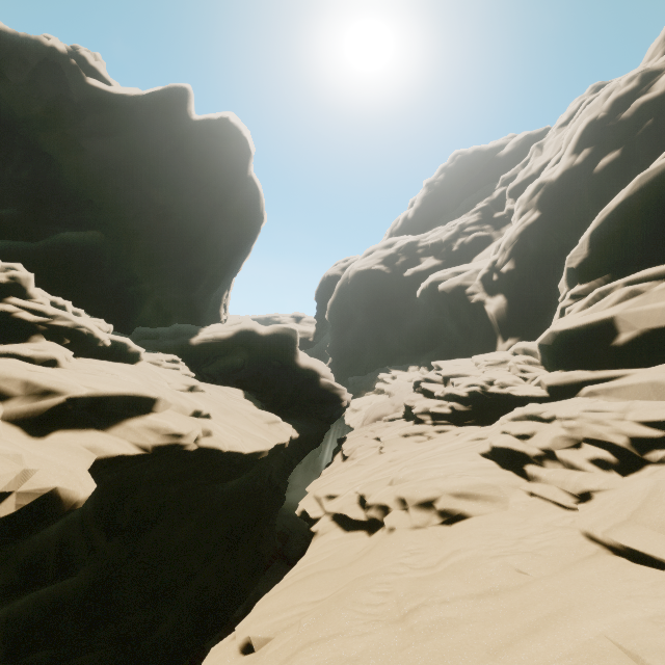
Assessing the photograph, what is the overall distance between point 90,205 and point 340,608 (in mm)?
34570

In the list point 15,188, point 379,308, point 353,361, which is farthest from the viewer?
point 353,361

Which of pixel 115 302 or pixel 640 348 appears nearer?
pixel 640 348

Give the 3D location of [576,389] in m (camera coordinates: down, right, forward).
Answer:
(2.01, 8.63, 11.78)

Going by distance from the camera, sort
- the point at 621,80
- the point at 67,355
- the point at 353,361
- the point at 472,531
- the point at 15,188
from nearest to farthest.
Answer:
the point at 472,531 → the point at 67,355 → the point at 15,188 → the point at 621,80 → the point at 353,361

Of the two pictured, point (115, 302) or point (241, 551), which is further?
point (115, 302)

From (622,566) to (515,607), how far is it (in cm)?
186

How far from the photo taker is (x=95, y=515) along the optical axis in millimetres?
7637

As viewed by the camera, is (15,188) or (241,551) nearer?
(241,551)

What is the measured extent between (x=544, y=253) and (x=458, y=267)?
14.2 metres

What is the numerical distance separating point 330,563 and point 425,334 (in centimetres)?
4146

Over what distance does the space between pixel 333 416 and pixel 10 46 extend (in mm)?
39801

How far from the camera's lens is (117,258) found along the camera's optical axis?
91.9 feet

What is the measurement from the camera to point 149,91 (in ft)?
96.1

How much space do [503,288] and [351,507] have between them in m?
31.4

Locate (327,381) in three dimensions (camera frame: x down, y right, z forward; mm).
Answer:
(3062, -290, 20625)

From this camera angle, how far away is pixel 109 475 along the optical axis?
764 cm

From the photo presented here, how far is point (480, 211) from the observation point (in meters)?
58.5

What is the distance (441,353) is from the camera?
1636 inches

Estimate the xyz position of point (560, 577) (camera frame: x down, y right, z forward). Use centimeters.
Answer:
(370, 345, 503)

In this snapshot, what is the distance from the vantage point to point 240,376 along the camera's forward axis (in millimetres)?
20078

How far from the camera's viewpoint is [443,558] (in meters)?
6.31

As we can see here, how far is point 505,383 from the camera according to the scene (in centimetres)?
1445
